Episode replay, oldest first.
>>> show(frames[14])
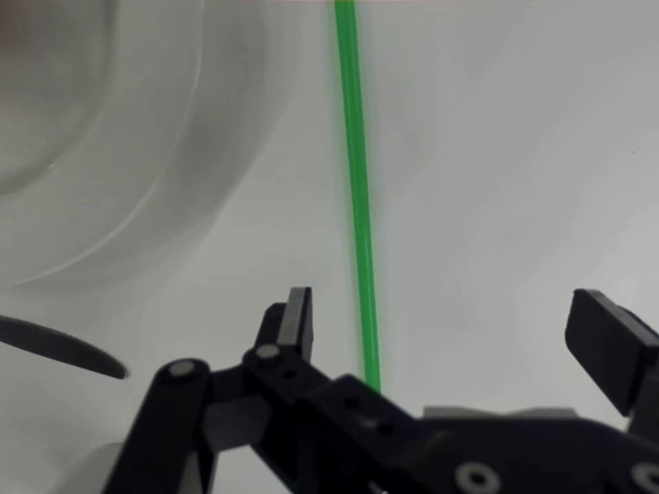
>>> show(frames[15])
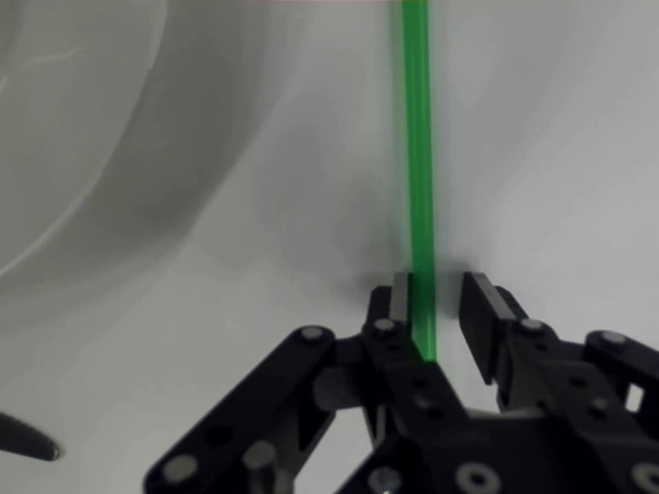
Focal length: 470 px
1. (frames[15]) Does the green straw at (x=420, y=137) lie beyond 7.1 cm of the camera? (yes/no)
yes
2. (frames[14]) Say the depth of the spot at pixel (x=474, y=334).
24.5 cm
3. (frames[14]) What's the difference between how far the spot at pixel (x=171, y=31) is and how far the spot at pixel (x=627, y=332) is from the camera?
6.9 cm
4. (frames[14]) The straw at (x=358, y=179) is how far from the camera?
22.2 cm
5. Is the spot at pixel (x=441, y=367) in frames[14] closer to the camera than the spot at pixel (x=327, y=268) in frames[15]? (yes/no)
no
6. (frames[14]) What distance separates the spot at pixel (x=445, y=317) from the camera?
24.3 cm
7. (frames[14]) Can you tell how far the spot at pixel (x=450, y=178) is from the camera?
22.0 cm
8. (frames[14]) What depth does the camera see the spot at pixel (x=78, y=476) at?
25.3 cm
